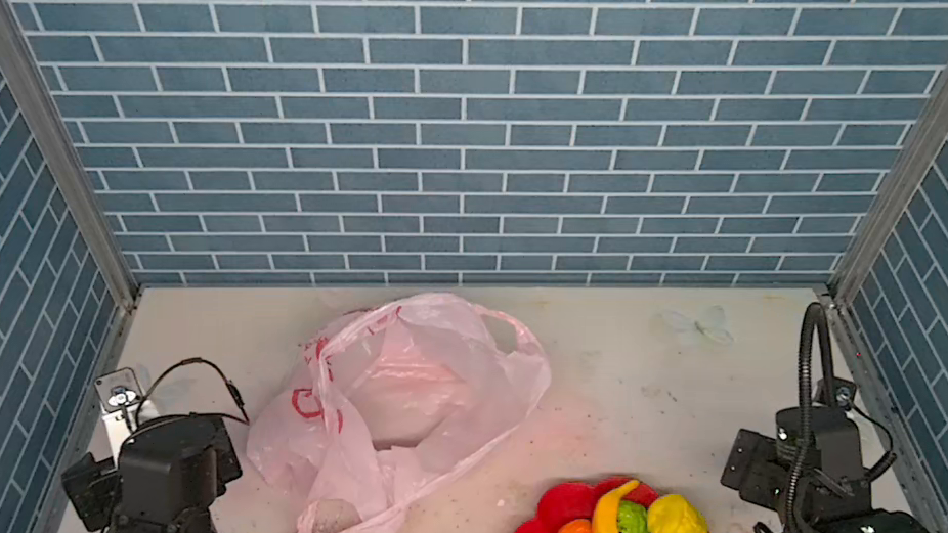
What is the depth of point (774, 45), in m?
0.95
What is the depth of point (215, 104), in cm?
101.2
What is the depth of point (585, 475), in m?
1.01
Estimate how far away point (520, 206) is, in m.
1.15
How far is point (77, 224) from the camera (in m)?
1.13
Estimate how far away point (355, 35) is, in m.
0.94
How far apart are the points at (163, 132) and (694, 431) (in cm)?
85.2
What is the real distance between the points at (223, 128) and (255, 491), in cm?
49.8
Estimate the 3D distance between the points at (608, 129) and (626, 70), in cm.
8.7
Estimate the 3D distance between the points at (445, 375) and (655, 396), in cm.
30.9
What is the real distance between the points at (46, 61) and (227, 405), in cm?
50.4
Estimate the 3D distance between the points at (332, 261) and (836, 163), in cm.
77.9
